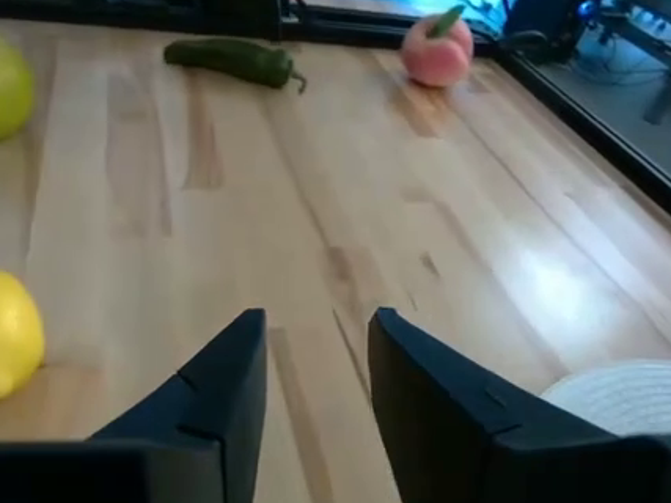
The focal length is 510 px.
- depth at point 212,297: 11.8 inches
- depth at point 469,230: 16.4 inches
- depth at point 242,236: 13.6 inches
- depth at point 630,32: 147.0 inches
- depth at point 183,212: 13.7 inches
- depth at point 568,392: 12.3 inches
